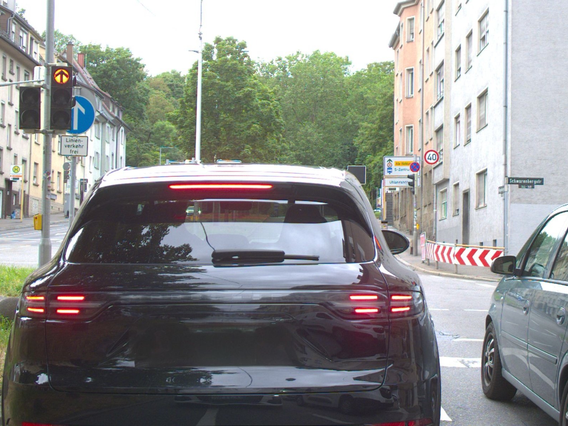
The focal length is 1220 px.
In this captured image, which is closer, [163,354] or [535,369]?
[163,354]

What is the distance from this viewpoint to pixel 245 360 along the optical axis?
4.86 m

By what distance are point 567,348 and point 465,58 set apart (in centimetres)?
4322

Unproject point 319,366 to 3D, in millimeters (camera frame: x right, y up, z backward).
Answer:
(141, -609, -4852)

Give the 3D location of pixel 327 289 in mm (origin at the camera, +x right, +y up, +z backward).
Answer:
(176, -312, -4963)

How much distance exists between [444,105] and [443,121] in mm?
3508

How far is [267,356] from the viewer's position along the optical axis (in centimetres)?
492

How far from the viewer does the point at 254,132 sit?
61.1m

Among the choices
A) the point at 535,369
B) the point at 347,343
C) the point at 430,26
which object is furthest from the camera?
the point at 430,26

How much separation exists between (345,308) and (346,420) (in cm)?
45

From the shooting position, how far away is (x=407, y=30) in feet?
237

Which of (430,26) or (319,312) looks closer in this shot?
(319,312)

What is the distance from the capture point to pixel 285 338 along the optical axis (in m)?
4.87

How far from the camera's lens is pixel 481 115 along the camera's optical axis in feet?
145

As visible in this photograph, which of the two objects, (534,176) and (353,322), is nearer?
(353,322)

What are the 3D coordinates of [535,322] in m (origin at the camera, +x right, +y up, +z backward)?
(1.64, -0.71, -7.95)

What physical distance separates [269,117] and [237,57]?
3.41 meters

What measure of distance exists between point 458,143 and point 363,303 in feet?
150

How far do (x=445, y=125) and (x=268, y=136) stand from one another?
12458 millimetres

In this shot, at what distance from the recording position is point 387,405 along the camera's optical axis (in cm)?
503

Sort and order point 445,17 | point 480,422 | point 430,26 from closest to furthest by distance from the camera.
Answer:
point 480,422, point 445,17, point 430,26

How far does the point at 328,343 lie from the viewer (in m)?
4.86

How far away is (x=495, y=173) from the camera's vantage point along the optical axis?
136 ft
